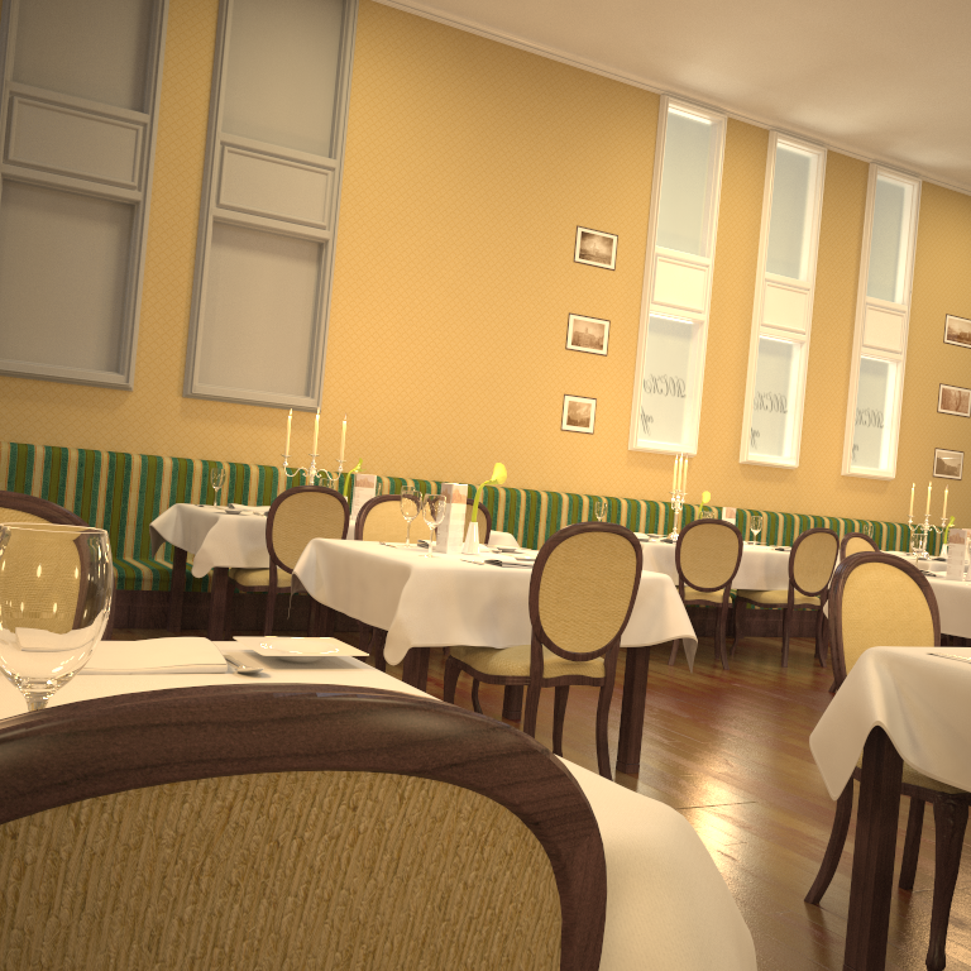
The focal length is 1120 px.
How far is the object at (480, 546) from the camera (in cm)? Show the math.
Edges: (412, 547), (493, 551)
Actual size ≈ 34.0 cm
Size in the image = √((493 − 412)² + (551 − 547)²) = 81 px
Depth = focal length × actual size / size in the image = 1120 × 34.0 / 81 = 470.1 cm
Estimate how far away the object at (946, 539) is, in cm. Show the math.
Edges: (951, 516), (941, 556)
Actual size ≈ 35.6 cm
Size in the image = √((951 − 941)² + (556 − 516)²) = 41 px
Depth = focal length × actual size / size in the image = 1120 × 35.6 / 41 = 972.5 cm
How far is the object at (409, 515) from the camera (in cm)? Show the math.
Edges: (407, 486), (407, 544)
Actual size ≈ 23.7 cm
Size in the image = 544 − 486 = 58 px
Depth = focal length × actual size / size in the image = 1120 × 23.7 / 58 = 457.7 cm
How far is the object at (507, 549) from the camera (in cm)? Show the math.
Edges: (485, 547), (534, 552)
Actual size ≈ 21.3 cm
Size in the image = √((534 − 485)² + (552 − 547)²) = 49 px
Depth = focal length × actual size / size in the image = 1120 × 21.3 / 49 = 486.9 cm
